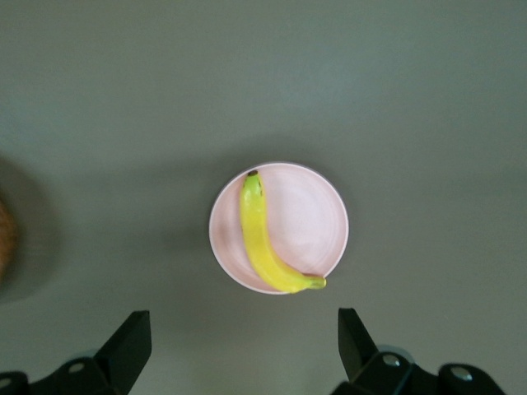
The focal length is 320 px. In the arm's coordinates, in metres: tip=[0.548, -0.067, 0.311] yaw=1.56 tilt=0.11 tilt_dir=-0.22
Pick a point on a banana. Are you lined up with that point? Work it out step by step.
Banana: at (275, 271)
Going straight down, the gripper lands at: (260, 196)
Error right in the picture ~ 0.020 m
Error up in the picture ~ -0.111 m
Picture right, in the arm's axes = (cos(yaw), sin(yaw)) = (cos(1.56), sin(1.56)) = (0.011, 1.000)
Picture up, in the arm's axes = (-sin(yaw), cos(yaw)) = (-1.000, 0.011)
Move = error right * picture right + error up * picture up = 0.020 * (0.011, 1.000) + (-0.111) * (-1.000, 0.011) = (0.111, 0.019) m
Target = tip + move = (0.548, -0.067) + (0.111, 0.019) = (0.659, -0.048) m
Distance to move = sqrt(0.111**2 + 0.019**2) = 0.113 m
Lined up (within 0.02 m)? 0.113 >= 0.02, so no
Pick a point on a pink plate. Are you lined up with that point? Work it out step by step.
Pink plate: at (308, 225)
Going straight down, the gripper lands at: (260, 196)
Error right in the picture ~ 0.070 m
Error up in the picture ~ -0.051 m
Picture right, in the arm's axes = (cos(yaw), sin(yaw)) = (cos(1.56), sin(1.56)) = (0.011, 1.000)
Picture up, in the arm's axes = (-sin(yaw), cos(yaw)) = (-1.000, 0.011)
Move = error right * picture right + error up * picture up = 0.070 * (0.011, 1.000) + (-0.051) * (-1.000, 0.011) = (0.052, 0.069) m
Target = tip + move = (0.548, -0.067) + (0.052, 0.069) = (0.600, 0.002) m
Distance to move = sqrt(0.052**2 + 0.069**2) = 0.086 m
Lined up (within 0.02 m)? 0.086 >= 0.02, so no
